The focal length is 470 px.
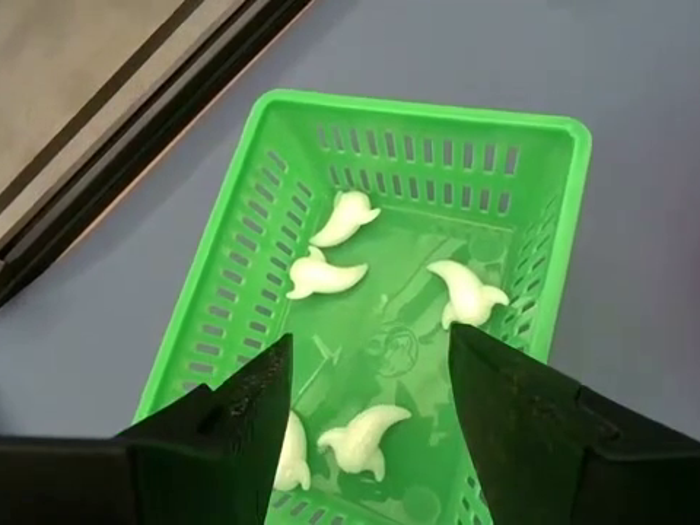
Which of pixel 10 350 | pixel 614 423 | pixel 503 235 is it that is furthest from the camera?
pixel 10 350

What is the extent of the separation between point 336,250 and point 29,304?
0.176 metres

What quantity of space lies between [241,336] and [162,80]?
15.7 cm

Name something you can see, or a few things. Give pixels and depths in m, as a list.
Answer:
- green tray [225,292]: 0.172 m

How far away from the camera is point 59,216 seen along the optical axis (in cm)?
24.1

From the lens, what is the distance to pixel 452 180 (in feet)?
0.590

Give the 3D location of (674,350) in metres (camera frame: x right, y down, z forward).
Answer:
(0.113, 0.031, 0.171)

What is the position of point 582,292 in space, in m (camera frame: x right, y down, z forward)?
(0.088, 0.011, 0.184)

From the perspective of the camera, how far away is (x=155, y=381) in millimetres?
150

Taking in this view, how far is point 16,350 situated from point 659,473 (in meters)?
0.283

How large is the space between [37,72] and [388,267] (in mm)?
1889

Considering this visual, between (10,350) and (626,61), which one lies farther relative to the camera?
(10,350)

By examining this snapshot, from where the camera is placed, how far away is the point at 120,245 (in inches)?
9.64

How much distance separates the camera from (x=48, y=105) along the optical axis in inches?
59.03

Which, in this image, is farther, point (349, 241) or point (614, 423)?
point (349, 241)

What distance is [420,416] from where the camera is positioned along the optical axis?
18.0cm

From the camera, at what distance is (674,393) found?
16.7 centimetres

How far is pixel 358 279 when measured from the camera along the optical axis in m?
0.198
